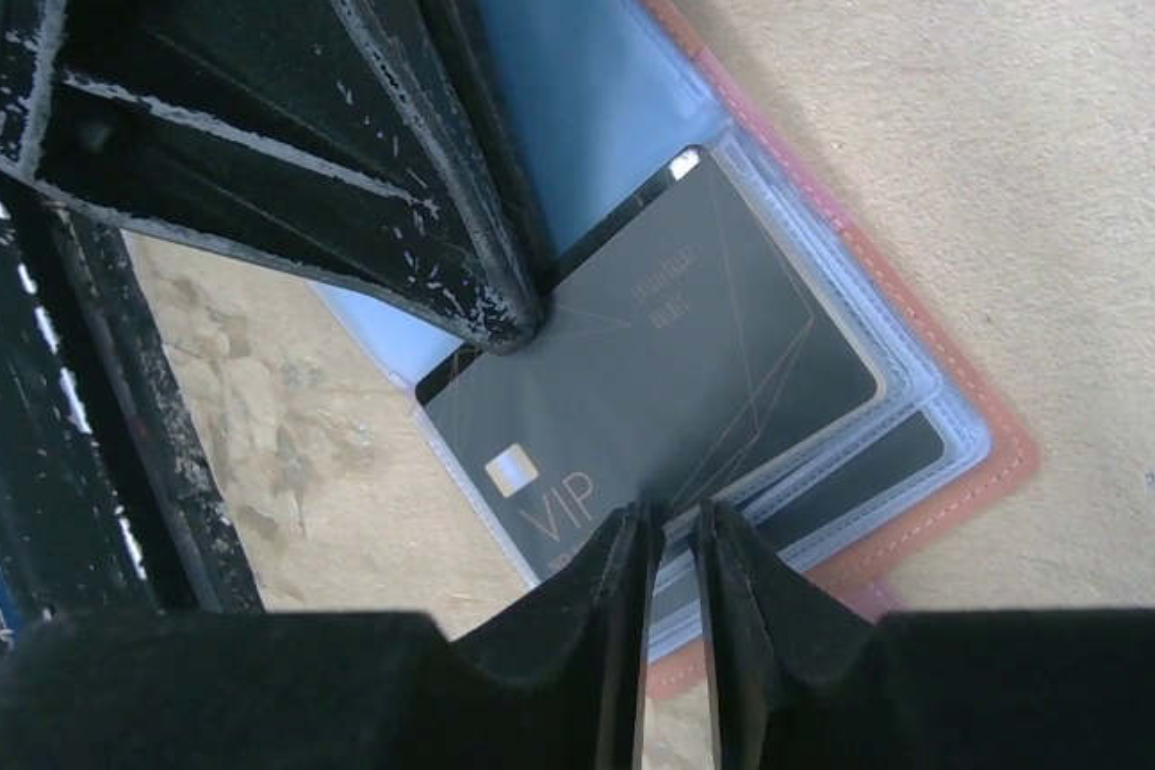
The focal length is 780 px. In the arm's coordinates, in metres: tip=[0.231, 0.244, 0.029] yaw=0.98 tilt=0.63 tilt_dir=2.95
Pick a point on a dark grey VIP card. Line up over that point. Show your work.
Dark grey VIP card: pixel (692, 369)
Spot straight below the gripper: (681, 484)
Error right in the image ≈ 0.002 m
Error up in the image ≈ 0.023 m
Image right, in the arm's axes = (cos(yaw), sin(yaw)) = (cos(0.98), sin(0.98)) = (0.557, 0.830)
Image up, in the arm's axes = (-sin(yaw), cos(yaw)) = (-0.830, 0.557)
Move = error right * image right + error up * image up = 0.002 * (0.557, 0.830) + 0.023 * (-0.830, 0.557) = (-0.018, 0.014) m
Target = tip + move = (0.231, 0.244) + (-0.018, 0.014) = (0.213, 0.258) m
Length of the move = sqrt((-0.018)^2 + 0.014^2) = 0.023 m
Already lined up (within 0.02 m)? 0.023 >= 0.02, so no
